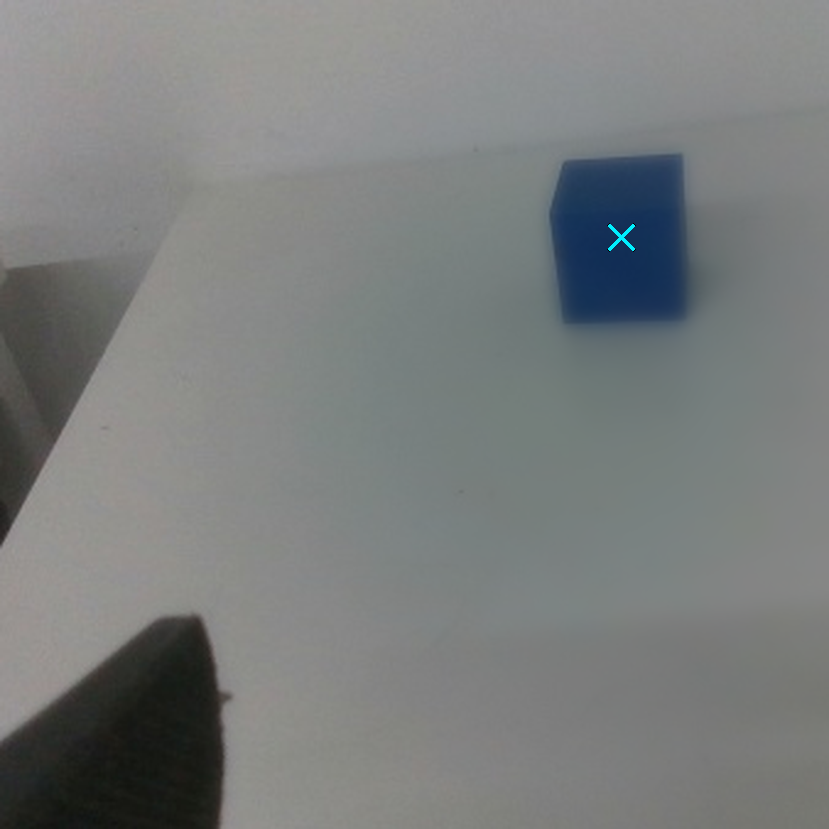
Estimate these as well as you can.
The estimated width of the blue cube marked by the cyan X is 1.9 inches.
